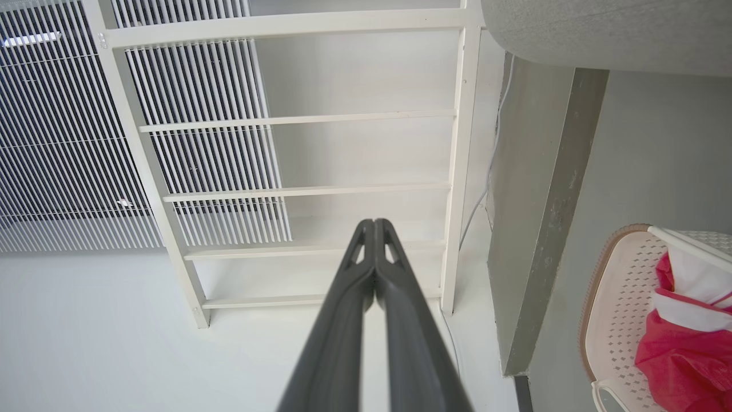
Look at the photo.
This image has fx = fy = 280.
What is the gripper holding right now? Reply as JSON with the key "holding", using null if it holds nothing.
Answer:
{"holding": null}
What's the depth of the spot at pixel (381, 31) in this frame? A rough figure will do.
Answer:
roughly 0.64 m
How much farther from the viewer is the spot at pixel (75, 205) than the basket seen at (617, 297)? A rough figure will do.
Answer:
roughly 0.55 m
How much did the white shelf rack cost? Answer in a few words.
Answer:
Can't tell from the photo.
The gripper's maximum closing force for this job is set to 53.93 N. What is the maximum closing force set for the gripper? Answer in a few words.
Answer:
53.93 N
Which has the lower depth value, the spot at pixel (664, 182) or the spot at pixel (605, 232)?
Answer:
the spot at pixel (664, 182)
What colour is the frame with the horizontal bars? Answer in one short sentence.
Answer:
The frame is white.
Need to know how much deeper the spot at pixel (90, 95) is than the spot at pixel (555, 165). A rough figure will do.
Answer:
roughly 0.18 m
